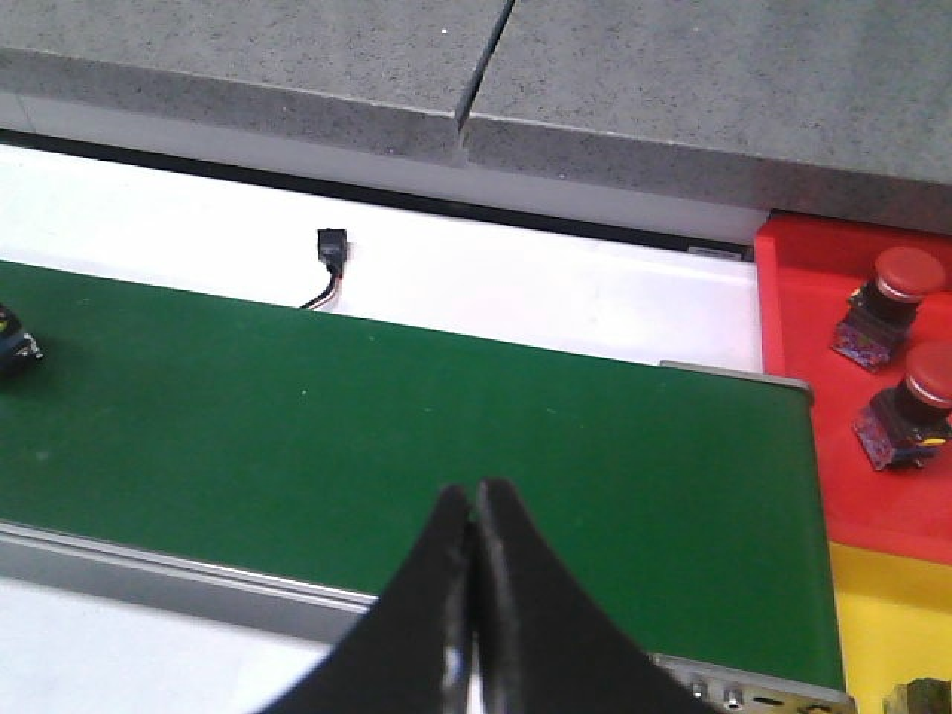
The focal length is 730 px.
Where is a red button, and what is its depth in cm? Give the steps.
Pixel: (930, 357)
Opposite edges: (928, 342), (928, 403)
Apparent size = 403 - 342 = 61 px
Actual size ~ 3.2 cm
Depth = focal length * actual size / apparent size = 730 * 3.2 / 61 = 38.3 cm
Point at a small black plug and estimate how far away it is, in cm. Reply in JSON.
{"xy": [332, 238], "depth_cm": 52.3}
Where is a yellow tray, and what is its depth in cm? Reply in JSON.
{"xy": [894, 601], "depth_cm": 37.0}
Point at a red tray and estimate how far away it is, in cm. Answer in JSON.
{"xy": [814, 261], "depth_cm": 51.8}
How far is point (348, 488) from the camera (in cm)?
33.4
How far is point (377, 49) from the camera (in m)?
0.537
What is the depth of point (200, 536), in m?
0.317
